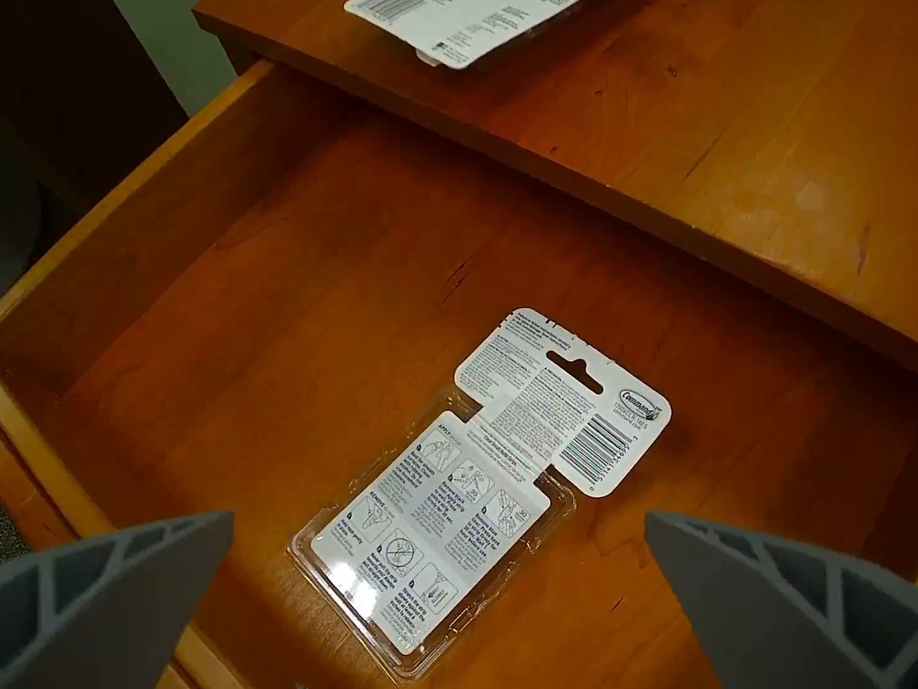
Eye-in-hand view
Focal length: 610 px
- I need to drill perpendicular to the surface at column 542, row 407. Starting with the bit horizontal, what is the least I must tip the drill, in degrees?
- 88°
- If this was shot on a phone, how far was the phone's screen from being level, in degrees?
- 29°
